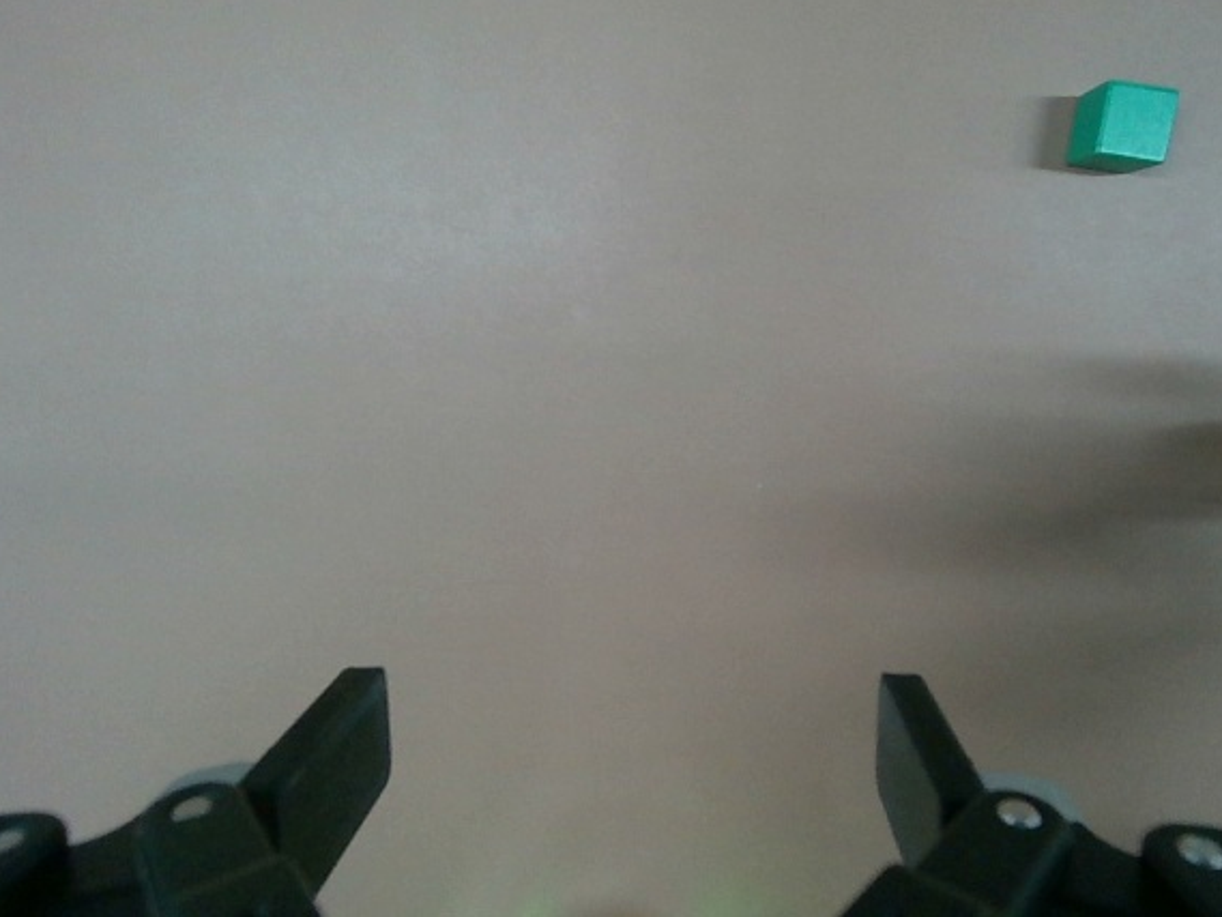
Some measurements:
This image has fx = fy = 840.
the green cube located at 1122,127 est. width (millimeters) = 62
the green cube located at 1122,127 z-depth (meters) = 0.569
